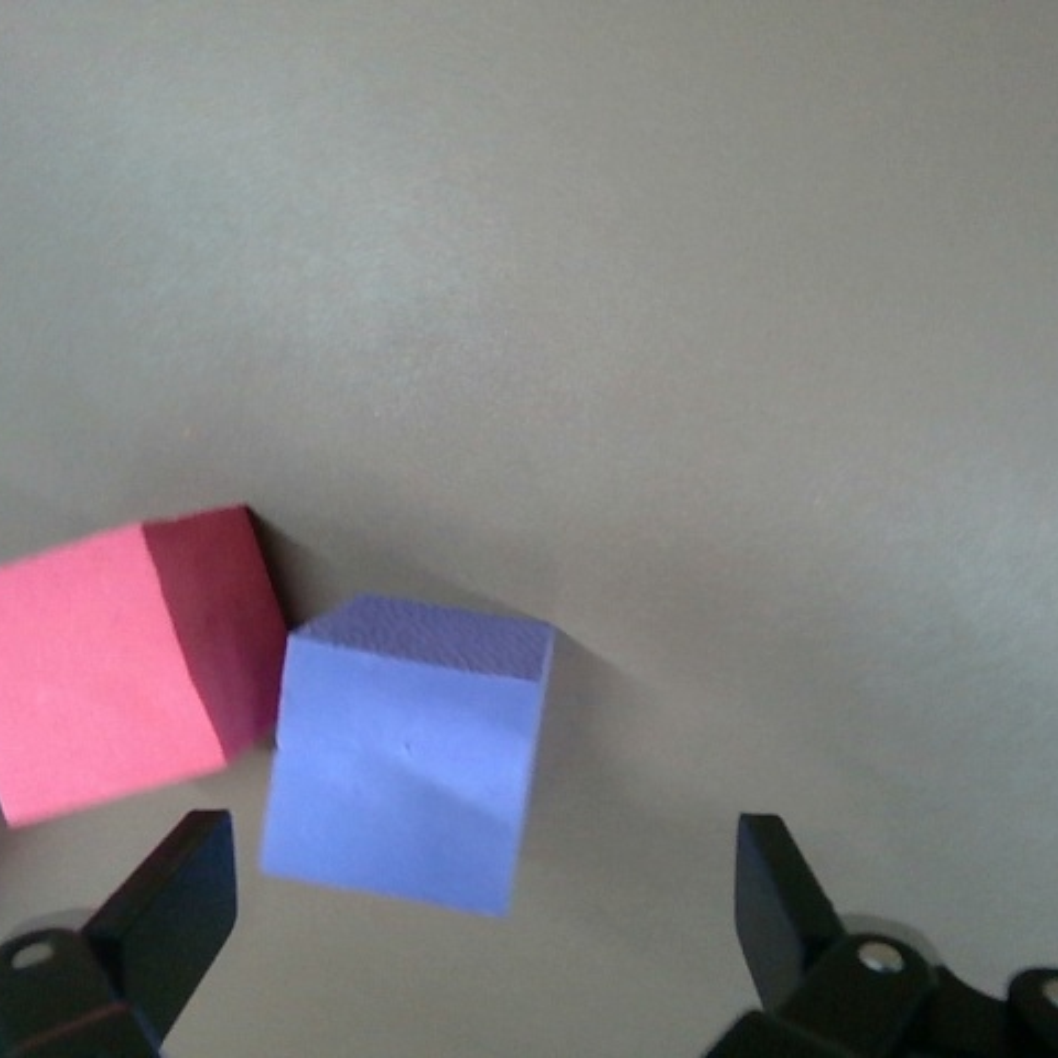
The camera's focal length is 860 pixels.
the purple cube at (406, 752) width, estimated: 6.1 centimeters
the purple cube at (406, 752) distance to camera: 19.9 centimeters
